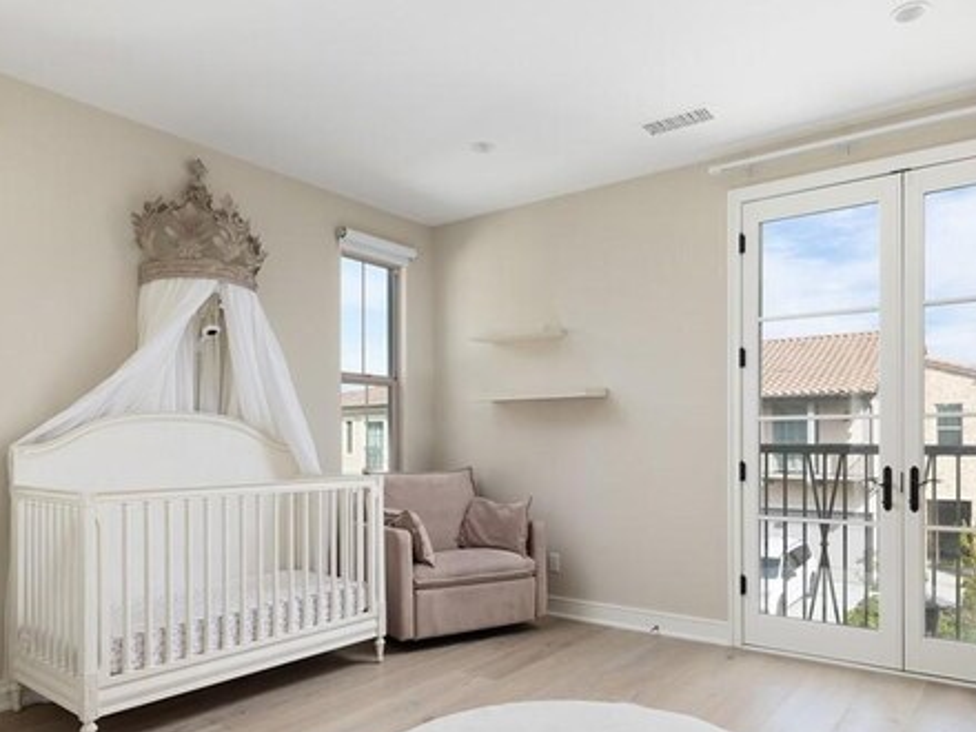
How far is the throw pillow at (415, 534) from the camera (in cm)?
372.9
